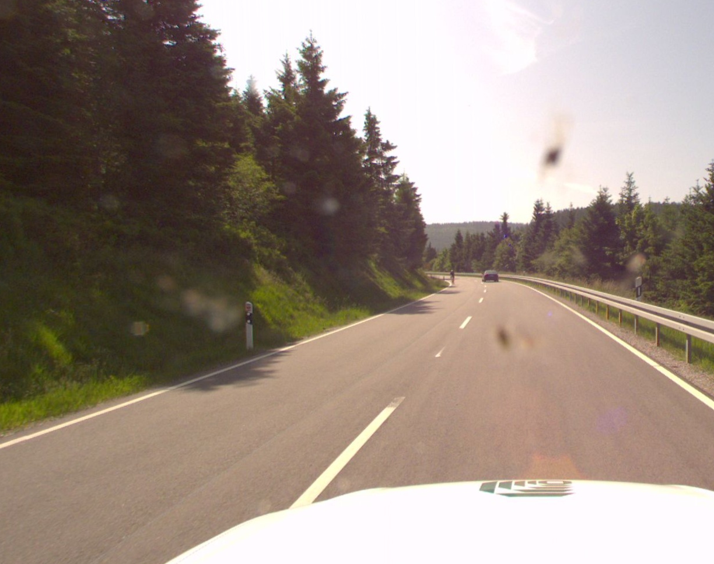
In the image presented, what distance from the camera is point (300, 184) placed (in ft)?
104

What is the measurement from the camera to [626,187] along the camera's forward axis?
154 ft

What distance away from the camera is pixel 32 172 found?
19104 mm

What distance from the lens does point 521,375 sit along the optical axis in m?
7.89

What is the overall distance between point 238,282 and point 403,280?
2593 cm

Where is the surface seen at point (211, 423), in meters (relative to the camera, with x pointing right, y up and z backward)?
(-1.42, -1.47, -6.71)

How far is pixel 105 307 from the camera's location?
44.6ft

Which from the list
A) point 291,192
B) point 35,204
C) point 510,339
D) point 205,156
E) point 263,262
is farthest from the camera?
point 291,192

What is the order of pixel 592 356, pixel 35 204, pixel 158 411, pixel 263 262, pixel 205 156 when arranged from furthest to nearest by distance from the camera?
1. pixel 263 262
2. pixel 205 156
3. pixel 35 204
4. pixel 592 356
5. pixel 158 411

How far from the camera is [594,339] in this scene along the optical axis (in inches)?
442

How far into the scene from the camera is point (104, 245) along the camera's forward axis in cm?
1673

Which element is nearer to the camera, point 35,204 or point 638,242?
point 35,204

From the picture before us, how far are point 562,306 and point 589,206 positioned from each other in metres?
29.6

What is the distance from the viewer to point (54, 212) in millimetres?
16100

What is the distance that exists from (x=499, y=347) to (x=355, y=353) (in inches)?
111

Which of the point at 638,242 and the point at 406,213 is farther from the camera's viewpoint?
the point at 406,213

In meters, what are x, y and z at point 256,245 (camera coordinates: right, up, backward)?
(-3.95, 1.56, -26.81)

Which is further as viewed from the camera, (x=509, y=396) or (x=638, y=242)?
(x=638, y=242)

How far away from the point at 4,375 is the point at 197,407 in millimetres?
3869

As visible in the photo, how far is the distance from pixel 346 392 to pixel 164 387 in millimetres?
3123

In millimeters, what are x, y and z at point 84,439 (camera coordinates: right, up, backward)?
(-2540, -1531, -6656)

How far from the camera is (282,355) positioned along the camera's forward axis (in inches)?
479

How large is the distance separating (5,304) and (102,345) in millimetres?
1562
